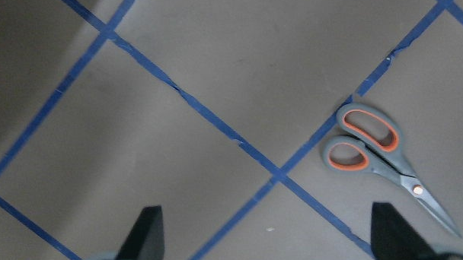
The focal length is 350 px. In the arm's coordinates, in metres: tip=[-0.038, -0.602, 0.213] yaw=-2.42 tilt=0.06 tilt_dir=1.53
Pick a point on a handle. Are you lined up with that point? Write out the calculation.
Handle: pixel (390, 146)
Spot straight below the gripper: (259, 113)
Offset right in the picture ≈ 0.136 m
Offset up in the picture ≈ -0.035 m
Picture right, in the arm's axes = (cos(yaw), sin(yaw)) = (cos(-2.42), sin(-2.42)) = (-0.751, -0.661)
Picture up, in the arm's axes = (-sin(yaw), cos(yaw)) = (0.661, -0.751)
Move = offset right × picture right + offset up × picture up = 0.136 × (-0.751, -0.661) + (-0.035) × (0.661, -0.751) = (-0.125, -0.064) m
Goal = tip + move = (-0.038, -0.602) + (-0.125, -0.064) = (-0.163, -0.666) m
Length of the move = √((-0.125)² + (-0.064)²) = 0.140 m
Lined up (within 0.02 m)? 0.140 ≥ 0.02, so no
